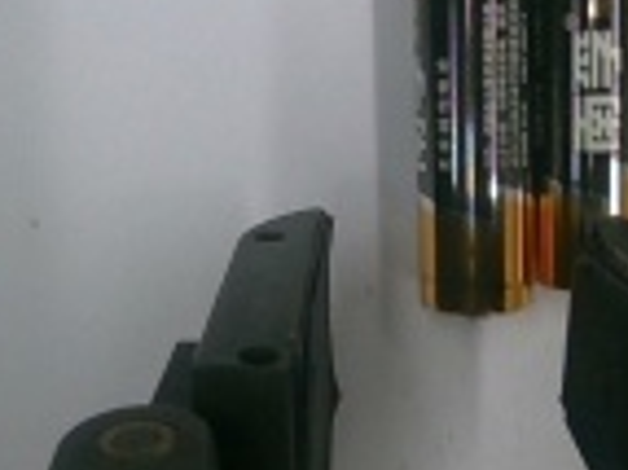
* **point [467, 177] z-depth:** 112 mm
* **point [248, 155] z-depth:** 123 mm
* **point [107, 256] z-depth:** 125 mm
